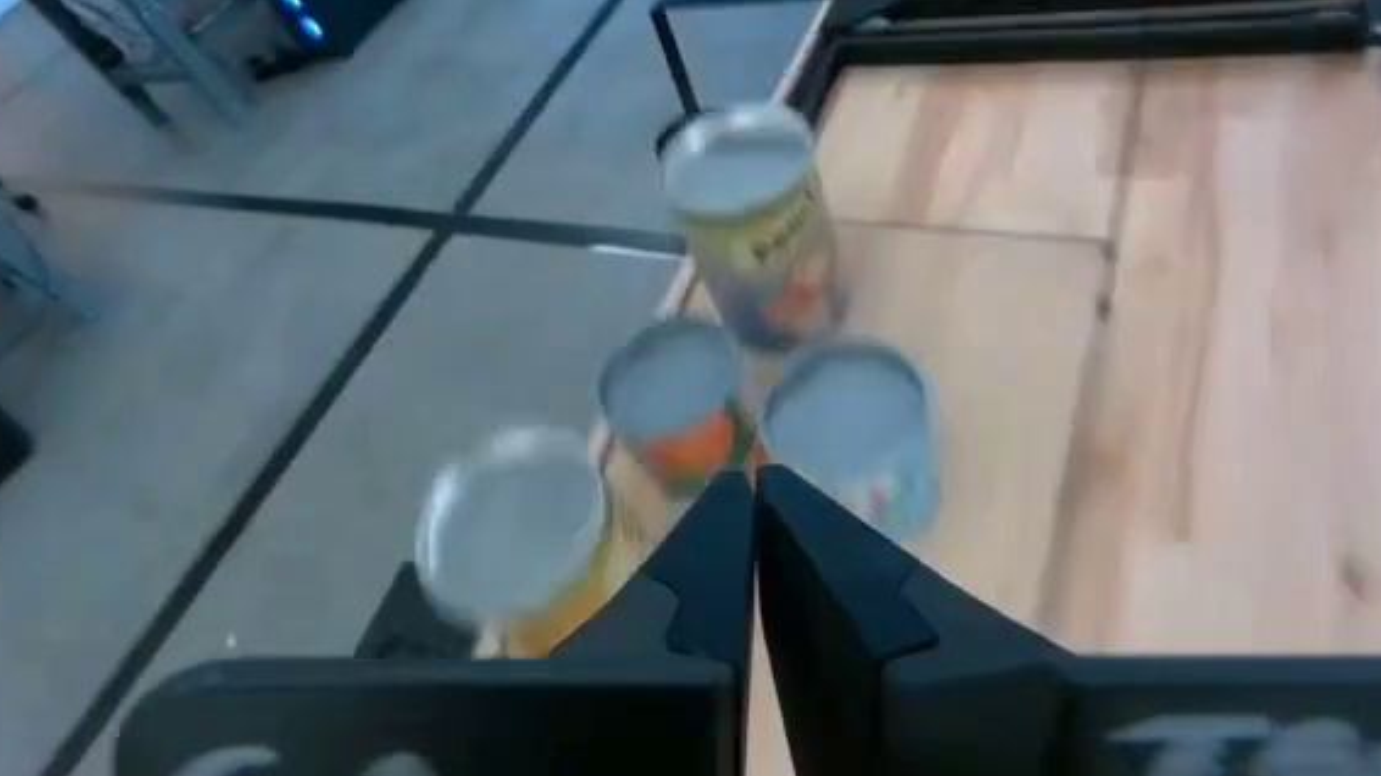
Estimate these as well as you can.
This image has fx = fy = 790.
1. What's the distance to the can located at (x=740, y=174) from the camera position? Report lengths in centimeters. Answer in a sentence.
The camera is separated from the can located at (x=740, y=174) by 32 centimeters.
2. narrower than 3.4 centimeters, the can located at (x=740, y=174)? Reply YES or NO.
NO
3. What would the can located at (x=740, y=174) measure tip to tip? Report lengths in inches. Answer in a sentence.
The physical length of the can located at (x=740, y=174) comes to roughly 4 inches.
